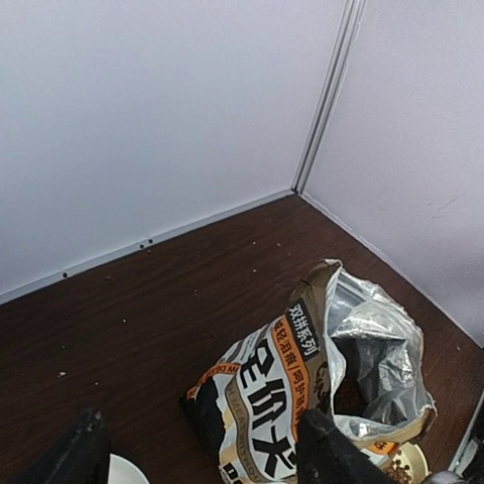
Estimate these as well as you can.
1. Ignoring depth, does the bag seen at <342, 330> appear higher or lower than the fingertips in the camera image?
higher
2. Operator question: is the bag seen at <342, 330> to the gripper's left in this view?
no
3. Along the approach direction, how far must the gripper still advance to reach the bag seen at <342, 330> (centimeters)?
18.1
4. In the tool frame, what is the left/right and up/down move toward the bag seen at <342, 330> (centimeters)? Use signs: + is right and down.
13.4, 10.5
